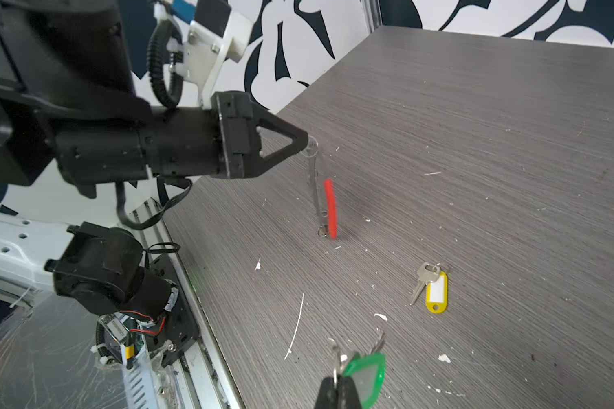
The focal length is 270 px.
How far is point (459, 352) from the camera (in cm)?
27.1
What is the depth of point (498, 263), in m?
0.305
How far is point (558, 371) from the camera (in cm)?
23.9
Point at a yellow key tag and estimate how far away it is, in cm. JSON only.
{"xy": [437, 288], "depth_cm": 30.9}
